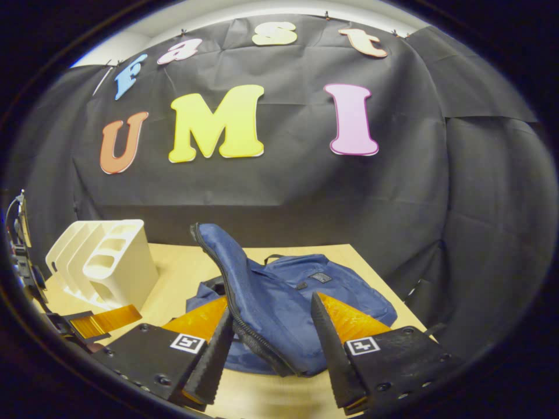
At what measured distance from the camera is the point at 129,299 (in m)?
0.26

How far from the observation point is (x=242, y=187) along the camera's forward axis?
61.4cm

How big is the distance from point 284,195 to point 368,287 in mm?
395

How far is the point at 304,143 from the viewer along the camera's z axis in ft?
1.88

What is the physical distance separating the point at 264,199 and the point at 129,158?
2.025ft

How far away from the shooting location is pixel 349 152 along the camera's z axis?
557mm

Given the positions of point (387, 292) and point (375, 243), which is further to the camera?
point (375, 243)

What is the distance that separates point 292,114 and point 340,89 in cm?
20.8

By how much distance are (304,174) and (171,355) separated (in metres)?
0.59

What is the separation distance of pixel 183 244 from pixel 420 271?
1.00 meters

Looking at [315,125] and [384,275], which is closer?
[315,125]

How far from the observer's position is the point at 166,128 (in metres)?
0.58

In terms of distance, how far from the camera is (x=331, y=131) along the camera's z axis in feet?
1.81

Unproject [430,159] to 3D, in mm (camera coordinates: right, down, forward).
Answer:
(541, -224, 514)

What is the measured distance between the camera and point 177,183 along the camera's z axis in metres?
0.62

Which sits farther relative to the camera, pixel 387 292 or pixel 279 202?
pixel 279 202

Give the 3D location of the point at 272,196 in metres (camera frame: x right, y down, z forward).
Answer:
(-0.021, -0.049, 0.615)

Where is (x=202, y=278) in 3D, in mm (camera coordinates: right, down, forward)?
(-211, 211, 464)

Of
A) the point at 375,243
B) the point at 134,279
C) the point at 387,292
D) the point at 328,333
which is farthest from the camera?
the point at 375,243

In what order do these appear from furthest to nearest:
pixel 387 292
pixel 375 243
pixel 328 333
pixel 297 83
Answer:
pixel 375 243, pixel 297 83, pixel 387 292, pixel 328 333

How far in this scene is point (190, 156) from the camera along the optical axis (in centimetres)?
60.7

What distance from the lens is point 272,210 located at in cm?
62.9

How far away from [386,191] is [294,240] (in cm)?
38.8
